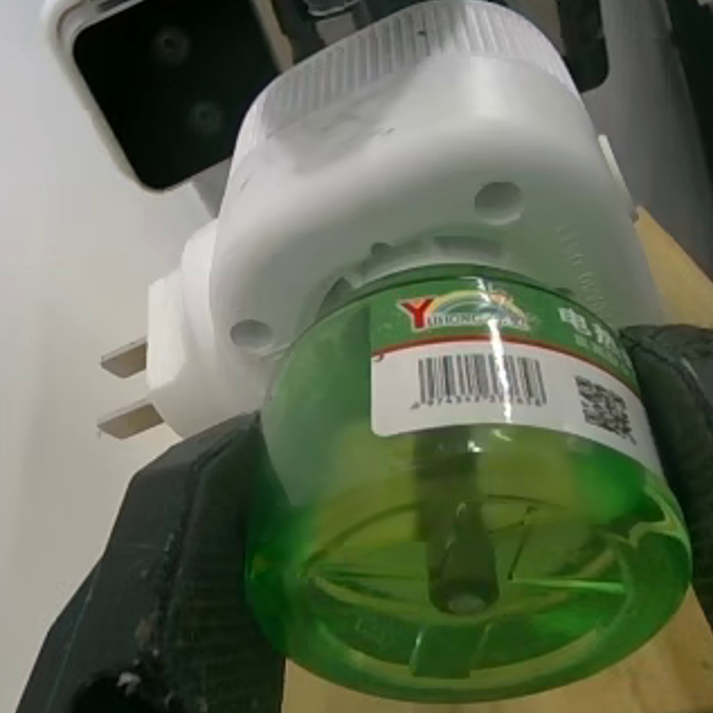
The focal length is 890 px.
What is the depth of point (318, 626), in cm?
8.7
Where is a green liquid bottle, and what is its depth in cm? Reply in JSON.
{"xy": [477, 491], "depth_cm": 7.7}
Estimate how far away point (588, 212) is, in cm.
10.2
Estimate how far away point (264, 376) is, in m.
0.113
